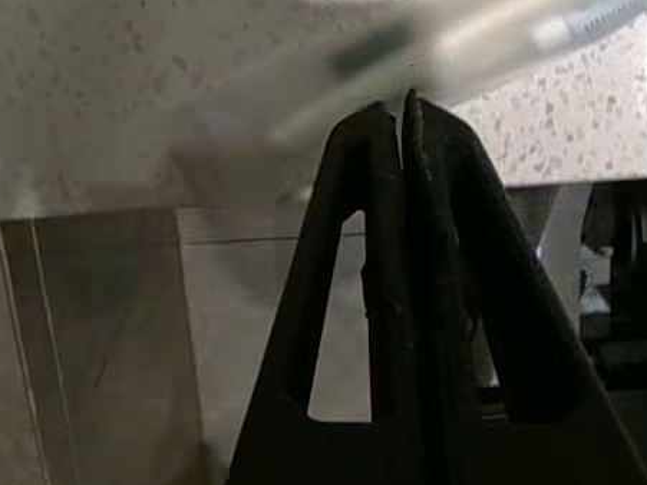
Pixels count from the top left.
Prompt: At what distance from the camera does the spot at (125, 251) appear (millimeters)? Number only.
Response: 904

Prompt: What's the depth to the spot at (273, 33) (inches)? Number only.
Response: 11.3

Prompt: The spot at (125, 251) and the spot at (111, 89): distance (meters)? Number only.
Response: 0.625

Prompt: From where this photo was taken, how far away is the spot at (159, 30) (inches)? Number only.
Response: 11.3

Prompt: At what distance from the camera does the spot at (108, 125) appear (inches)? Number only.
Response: 11.7

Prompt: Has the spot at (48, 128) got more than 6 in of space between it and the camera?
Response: Yes

